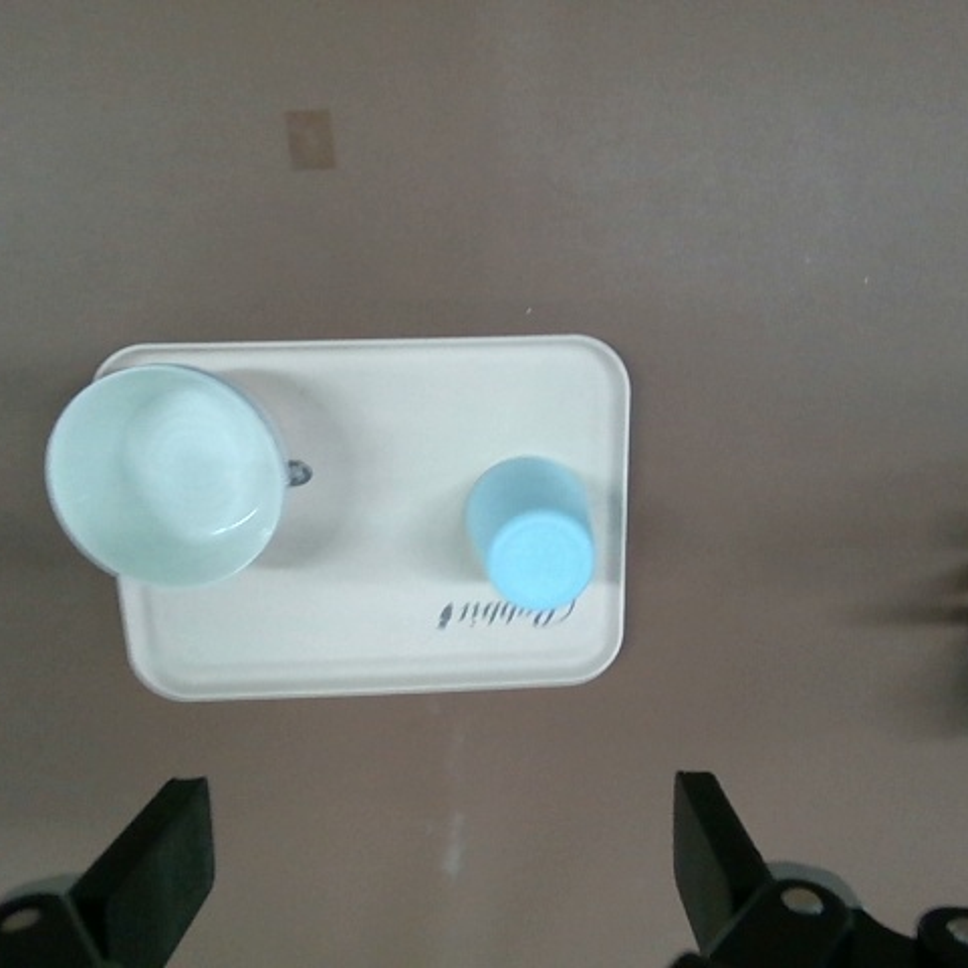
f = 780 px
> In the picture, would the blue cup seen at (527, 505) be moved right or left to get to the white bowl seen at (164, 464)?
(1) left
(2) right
(1) left
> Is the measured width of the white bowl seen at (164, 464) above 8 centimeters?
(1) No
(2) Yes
(2) Yes
